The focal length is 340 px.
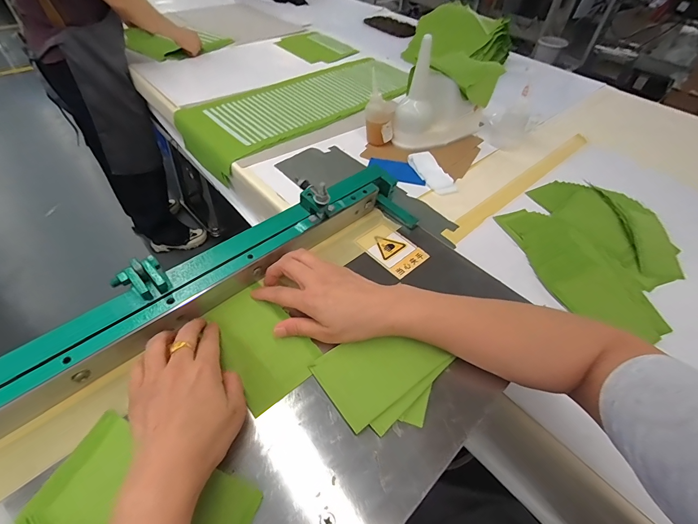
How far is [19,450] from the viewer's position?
0.282 meters

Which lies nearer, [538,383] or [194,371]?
[194,371]

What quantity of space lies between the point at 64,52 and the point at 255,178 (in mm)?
749

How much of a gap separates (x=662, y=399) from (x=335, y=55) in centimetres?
144.2

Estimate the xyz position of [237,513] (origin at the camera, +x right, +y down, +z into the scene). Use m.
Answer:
(-0.087, 0.196, 0.266)

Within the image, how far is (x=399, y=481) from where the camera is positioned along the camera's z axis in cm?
28.9

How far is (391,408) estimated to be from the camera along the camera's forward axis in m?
0.321

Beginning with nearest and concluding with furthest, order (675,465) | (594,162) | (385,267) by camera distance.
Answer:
(675,465), (385,267), (594,162)

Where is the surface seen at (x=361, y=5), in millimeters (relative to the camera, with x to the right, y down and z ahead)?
(64, -1285, 1715)

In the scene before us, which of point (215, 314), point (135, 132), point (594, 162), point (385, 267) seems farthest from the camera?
point (135, 132)

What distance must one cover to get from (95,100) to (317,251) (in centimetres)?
110.9

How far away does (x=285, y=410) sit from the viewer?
31.8 centimetres

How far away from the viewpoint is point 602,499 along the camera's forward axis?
40.5 centimetres

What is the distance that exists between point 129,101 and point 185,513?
1.293 meters

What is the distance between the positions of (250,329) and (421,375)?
0.185m

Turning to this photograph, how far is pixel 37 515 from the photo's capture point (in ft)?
0.835

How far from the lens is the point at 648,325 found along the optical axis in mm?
546

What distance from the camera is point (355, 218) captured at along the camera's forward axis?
474 millimetres

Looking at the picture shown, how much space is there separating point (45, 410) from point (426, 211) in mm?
645

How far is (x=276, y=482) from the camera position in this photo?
11.05 inches

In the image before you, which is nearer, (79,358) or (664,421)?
(664,421)

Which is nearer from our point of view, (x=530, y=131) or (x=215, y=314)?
(x=215, y=314)

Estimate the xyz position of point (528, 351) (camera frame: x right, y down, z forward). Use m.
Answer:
(0.165, 0.083, 0.316)
